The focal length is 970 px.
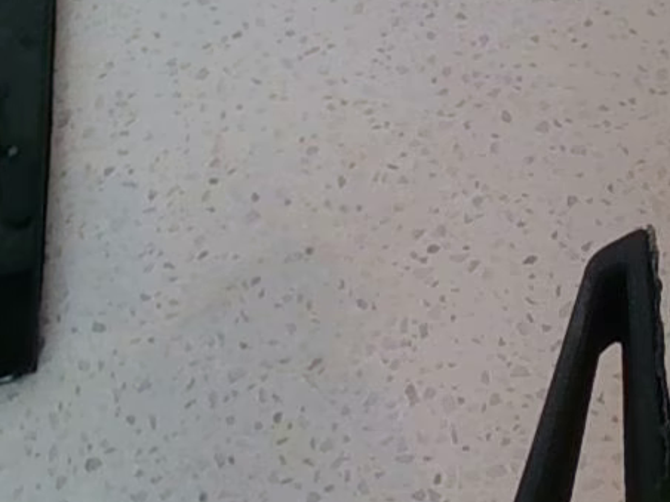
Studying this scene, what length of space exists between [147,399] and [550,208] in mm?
134

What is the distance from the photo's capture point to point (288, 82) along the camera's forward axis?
0.340 m

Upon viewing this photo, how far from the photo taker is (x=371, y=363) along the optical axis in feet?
0.942

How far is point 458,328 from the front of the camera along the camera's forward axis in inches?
11.18

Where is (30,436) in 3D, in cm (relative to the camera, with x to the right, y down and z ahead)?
(-8.7, 5.5, 30.6)

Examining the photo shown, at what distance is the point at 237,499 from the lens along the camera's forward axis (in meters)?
0.280

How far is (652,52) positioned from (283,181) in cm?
12.9

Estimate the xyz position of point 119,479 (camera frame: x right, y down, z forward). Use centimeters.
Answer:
(-6.0, 6.6, 29.3)

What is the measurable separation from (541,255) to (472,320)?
0.029 m

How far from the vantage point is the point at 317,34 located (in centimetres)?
34.6

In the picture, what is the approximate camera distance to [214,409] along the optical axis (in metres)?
0.294

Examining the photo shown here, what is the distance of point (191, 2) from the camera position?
0.367m

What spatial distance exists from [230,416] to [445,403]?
6.3 cm

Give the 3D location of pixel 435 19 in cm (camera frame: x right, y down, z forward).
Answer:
(3.5, -8.0, 33.6)

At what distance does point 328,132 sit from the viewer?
1.073 feet

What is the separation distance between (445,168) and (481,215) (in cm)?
2.1

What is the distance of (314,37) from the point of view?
346 mm

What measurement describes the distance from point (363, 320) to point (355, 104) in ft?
0.256
